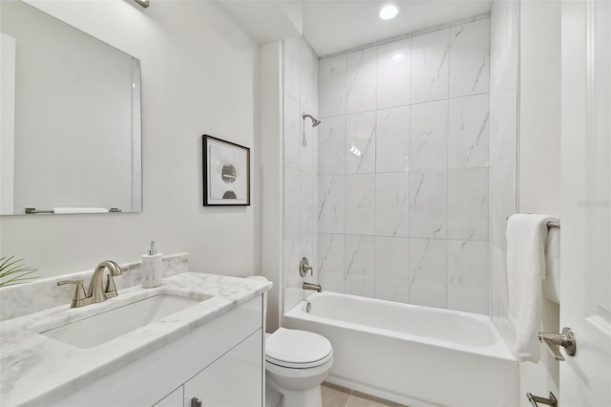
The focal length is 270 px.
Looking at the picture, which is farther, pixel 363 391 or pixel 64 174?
pixel 363 391

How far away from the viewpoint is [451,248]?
232 cm

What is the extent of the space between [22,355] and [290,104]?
2.08 meters

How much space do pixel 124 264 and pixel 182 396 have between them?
632 mm

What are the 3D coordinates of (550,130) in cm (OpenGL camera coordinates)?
(103, 31, -113)

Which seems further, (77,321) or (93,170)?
(93,170)

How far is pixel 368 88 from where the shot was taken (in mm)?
2621

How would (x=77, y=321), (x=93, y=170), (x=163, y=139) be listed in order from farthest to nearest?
(x=163, y=139)
(x=93, y=170)
(x=77, y=321)

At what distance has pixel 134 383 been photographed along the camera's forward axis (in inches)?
25.0

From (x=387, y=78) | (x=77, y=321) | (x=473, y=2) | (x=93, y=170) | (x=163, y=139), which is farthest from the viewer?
(x=387, y=78)

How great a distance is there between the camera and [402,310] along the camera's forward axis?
2.33 m

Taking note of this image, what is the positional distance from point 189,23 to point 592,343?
203 centimetres

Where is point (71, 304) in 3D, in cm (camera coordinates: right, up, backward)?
(-80, -34, -91)

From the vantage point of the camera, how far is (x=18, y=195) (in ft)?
2.78

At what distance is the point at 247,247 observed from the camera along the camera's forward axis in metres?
1.97

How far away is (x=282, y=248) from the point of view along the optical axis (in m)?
2.10

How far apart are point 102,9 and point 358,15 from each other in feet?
5.93

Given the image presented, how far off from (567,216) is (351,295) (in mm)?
2101

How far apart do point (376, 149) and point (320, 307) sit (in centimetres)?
159

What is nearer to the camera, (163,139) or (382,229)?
(163,139)

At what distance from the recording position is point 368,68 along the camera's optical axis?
2.62m

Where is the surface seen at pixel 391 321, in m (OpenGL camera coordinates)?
(0.76, -1.03, -2.35)

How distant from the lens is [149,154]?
1260mm
